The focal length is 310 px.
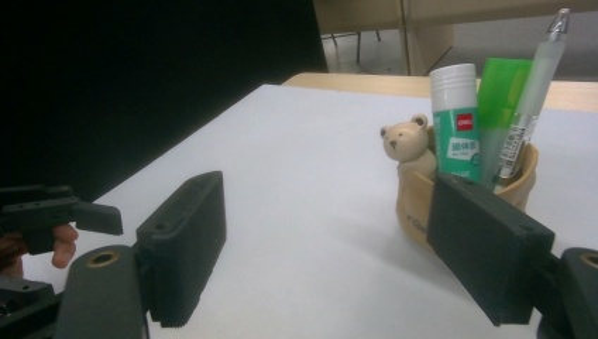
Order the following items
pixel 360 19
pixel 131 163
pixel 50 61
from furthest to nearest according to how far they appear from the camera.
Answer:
1. pixel 360 19
2. pixel 131 163
3. pixel 50 61

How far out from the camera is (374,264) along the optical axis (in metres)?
0.241

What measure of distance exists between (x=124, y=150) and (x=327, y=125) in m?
0.901

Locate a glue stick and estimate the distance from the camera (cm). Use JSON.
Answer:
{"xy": [456, 120], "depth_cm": 18.2}

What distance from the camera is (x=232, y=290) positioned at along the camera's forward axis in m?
0.263

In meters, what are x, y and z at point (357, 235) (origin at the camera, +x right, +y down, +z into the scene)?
(0.051, 0.057, 0.267)

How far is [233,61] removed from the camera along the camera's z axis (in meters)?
1.221

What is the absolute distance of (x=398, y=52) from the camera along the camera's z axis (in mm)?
2107

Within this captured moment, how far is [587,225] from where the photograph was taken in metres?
0.214

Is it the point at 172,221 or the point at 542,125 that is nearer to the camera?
the point at 172,221

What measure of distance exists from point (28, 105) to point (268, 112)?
0.808 meters

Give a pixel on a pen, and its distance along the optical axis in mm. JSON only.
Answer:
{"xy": [532, 92], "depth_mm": 168}

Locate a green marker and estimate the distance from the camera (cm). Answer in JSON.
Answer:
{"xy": [502, 106], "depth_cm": 18.1}

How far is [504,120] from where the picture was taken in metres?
0.182

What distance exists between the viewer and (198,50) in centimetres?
115.0

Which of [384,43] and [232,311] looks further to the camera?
[384,43]

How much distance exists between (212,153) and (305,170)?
17.6 cm

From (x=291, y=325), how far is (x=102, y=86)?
1.058m

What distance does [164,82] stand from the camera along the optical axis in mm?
1101

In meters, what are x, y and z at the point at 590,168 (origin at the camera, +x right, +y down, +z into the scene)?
(0.237, -0.001, 0.248)
